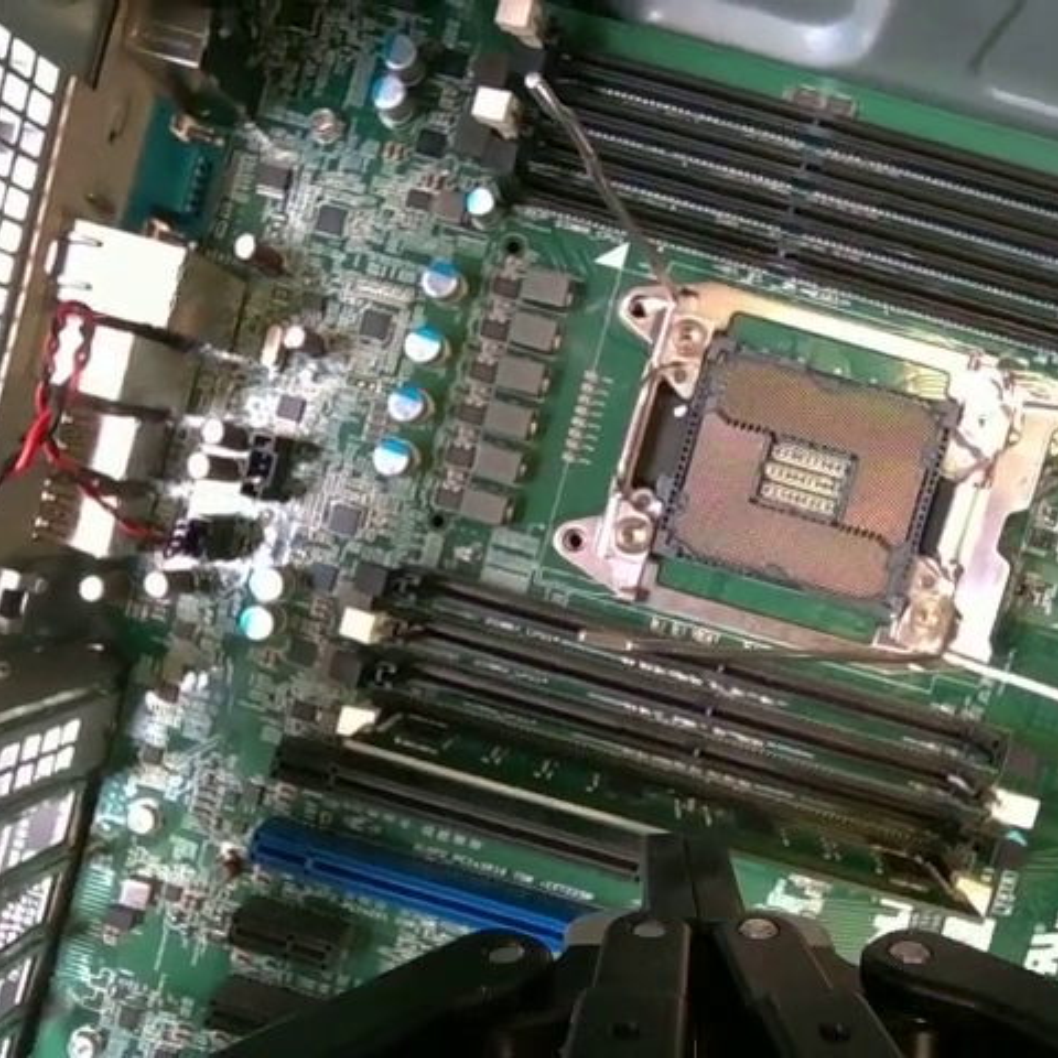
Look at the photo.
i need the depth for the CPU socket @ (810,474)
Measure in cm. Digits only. 20.2
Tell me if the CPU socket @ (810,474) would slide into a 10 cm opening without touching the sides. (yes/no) Yes.
